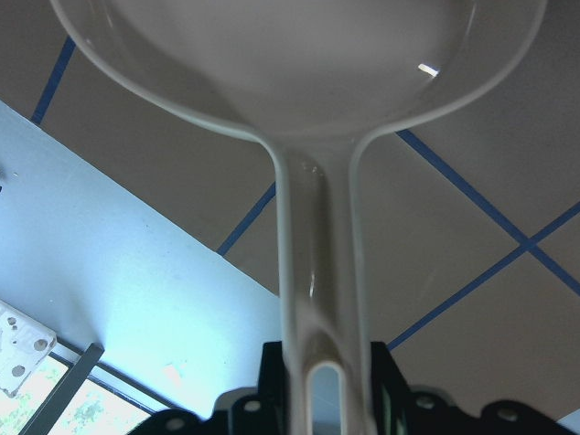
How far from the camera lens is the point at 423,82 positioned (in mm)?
218

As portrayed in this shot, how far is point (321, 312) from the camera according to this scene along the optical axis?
0.138 m

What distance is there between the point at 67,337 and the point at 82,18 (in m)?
1.827

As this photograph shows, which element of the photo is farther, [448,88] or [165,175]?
[165,175]

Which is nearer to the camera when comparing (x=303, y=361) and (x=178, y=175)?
(x=303, y=361)

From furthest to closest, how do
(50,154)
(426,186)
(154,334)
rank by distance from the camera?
(154,334) → (50,154) → (426,186)

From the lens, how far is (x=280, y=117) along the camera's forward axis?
20.8cm

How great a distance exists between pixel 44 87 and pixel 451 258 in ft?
1.474

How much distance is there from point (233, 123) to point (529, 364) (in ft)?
1.630

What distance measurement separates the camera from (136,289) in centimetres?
152.8

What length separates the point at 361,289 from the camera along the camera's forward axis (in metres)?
0.141

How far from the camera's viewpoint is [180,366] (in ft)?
5.552

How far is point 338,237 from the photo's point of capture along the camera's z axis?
0.144 metres

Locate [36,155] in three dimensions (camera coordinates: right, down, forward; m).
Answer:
(-0.794, -0.193, 1.328)

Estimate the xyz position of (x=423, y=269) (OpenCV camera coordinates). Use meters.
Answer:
(0.144, 0.056, 0.459)

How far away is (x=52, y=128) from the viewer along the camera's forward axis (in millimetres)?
440

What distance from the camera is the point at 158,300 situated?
1534 mm

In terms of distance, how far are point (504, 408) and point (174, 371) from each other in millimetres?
1786

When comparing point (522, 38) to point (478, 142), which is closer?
point (522, 38)

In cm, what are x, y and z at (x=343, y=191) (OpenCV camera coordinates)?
(1.9, -0.9, 14.9)

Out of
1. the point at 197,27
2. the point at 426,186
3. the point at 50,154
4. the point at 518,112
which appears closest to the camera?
the point at 197,27

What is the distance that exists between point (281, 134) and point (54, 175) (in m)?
1.414

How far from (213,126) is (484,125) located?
300 mm
